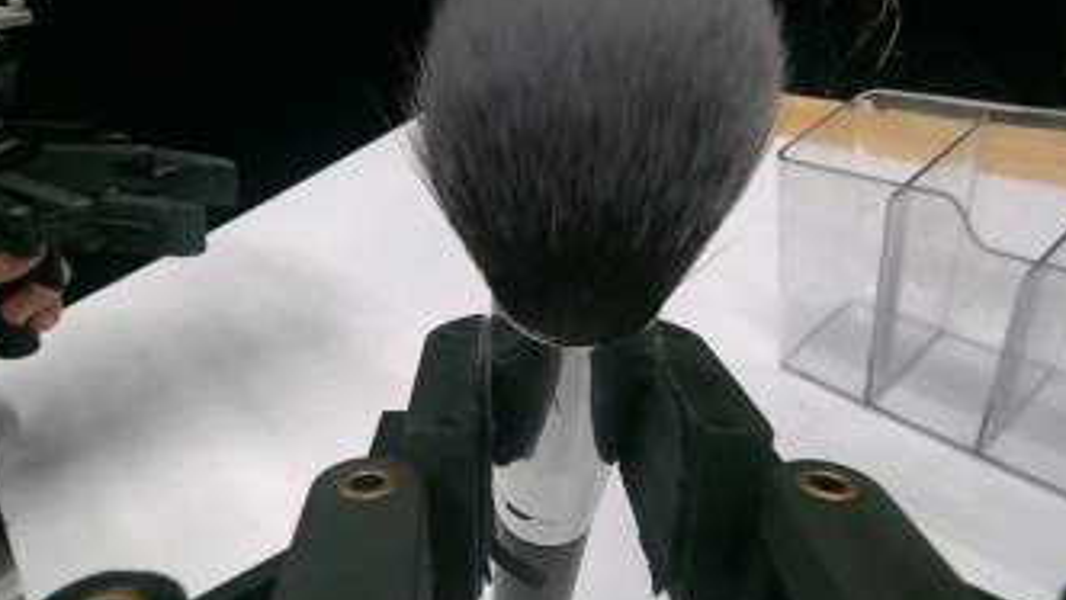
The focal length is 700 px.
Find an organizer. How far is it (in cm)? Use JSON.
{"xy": [926, 197], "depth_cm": 20.9}
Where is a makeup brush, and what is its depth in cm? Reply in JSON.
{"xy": [602, 78], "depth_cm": 5.5}
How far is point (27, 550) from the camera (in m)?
0.333
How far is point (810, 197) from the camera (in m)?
0.241
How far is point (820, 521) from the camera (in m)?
0.065
